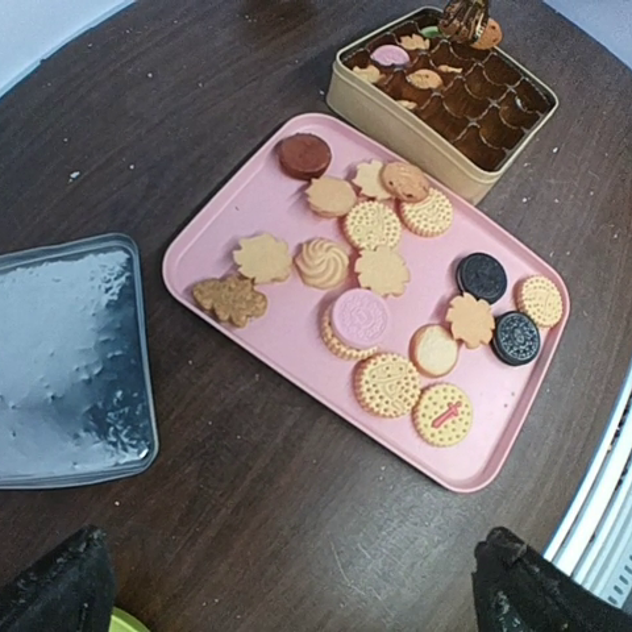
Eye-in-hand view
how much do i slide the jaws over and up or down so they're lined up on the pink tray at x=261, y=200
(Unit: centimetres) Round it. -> left by 3 cm, then up by 4 cm
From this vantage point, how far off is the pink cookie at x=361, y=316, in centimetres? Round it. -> 32 cm
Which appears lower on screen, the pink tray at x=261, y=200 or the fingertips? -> the fingertips
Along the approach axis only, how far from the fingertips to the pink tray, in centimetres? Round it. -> 31 cm
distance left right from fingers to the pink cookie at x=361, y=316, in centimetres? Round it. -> right by 5 cm
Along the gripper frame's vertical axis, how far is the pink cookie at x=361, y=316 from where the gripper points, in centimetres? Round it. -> down by 4 cm
